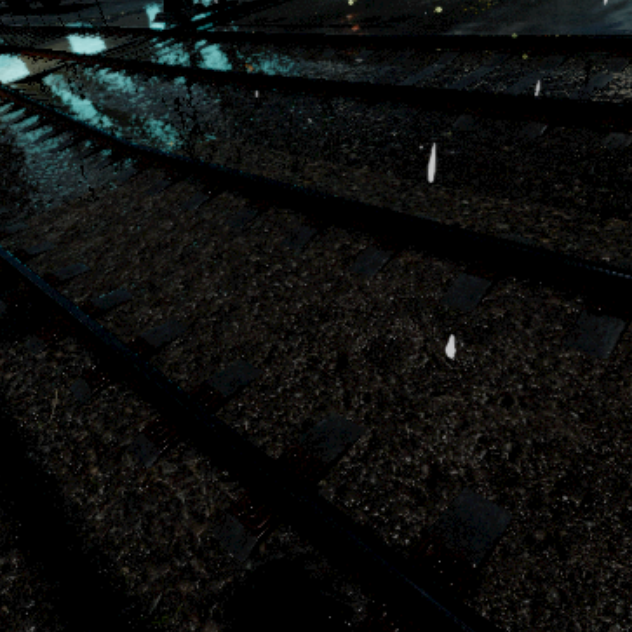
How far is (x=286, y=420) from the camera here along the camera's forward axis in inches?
126

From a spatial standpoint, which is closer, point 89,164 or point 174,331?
point 174,331

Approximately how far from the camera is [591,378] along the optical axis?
2.94 meters

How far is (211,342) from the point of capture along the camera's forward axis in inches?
153

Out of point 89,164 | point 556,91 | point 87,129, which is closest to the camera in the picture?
point 556,91

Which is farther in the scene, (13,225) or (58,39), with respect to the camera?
(58,39)

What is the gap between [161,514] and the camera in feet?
9.55

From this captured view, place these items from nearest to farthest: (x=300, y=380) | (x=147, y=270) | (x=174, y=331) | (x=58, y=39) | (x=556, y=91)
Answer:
(x=300, y=380), (x=174, y=331), (x=147, y=270), (x=556, y=91), (x=58, y=39)

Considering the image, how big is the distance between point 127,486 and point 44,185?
212 inches

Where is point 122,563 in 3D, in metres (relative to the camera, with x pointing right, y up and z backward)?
(-0.89, -1.11, -2.81)

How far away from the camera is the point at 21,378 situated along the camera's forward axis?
4.03 metres

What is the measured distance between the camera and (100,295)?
4.67m

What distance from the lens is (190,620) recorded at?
2.52 m

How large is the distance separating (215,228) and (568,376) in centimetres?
335

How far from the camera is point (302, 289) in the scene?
4.12m

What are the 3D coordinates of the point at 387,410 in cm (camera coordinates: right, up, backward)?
(38, -48, -310)

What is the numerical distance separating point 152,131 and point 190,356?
5532 millimetres

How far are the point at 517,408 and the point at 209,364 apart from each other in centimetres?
189

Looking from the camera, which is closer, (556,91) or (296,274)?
(296,274)

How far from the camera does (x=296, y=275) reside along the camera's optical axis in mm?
4276

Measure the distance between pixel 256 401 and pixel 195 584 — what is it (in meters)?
1.00

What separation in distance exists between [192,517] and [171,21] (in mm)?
15406

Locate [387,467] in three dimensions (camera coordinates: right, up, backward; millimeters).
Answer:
(346, -708, -2829)
